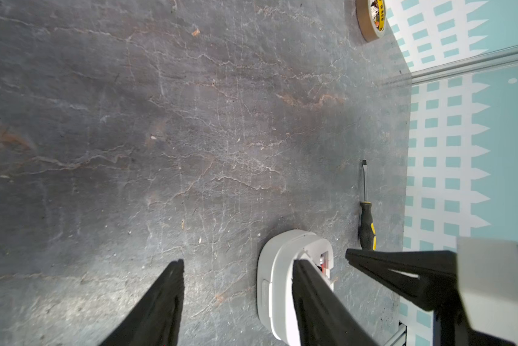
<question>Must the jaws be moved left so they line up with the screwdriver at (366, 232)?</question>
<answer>No</answer>
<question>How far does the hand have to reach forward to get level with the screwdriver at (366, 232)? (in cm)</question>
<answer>20.3</answer>
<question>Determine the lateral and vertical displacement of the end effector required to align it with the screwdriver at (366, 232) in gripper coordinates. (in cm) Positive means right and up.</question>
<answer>23.5, -18.5</answer>
